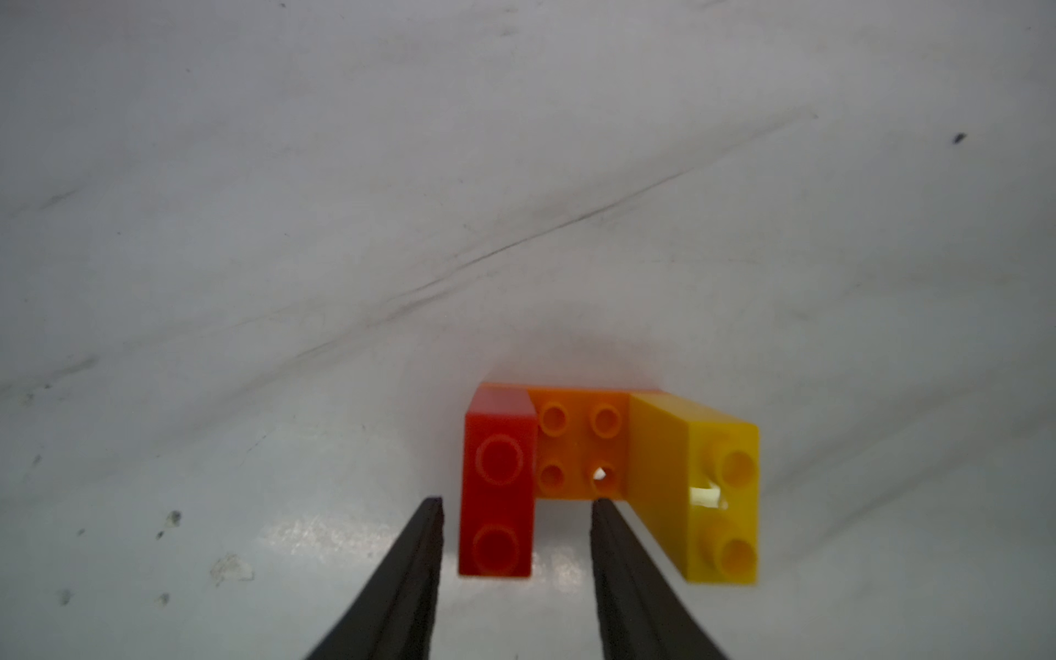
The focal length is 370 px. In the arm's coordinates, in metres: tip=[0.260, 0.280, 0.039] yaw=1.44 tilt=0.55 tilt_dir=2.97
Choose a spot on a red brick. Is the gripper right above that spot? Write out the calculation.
Red brick: at (498, 457)
Where the gripper would land: (518, 526)
Gap right in the picture: about -0.005 m
Gap up in the picture: about 0.023 m
Picture right, in the arm's axes = (cos(yaw), sin(yaw)) = (cos(1.44), sin(1.44)) = (0.130, 0.991)
Picture up, in the arm's axes = (-sin(yaw), cos(yaw)) = (-0.991, 0.130)
Move = gap right * picture right + gap up * picture up = -0.005 * (0.130, 0.991) + 0.023 * (-0.991, 0.130) = (-0.023, -0.002) m
Target = tip + move = (0.260, 0.280) + (-0.023, -0.002) = (0.237, 0.278) m
Distance to move = sqrt((-0.023)^2 + (-0.002)^2) = 0.023 m
Lined up (within 0.02 m)? 0.023 >= 0.02, so no
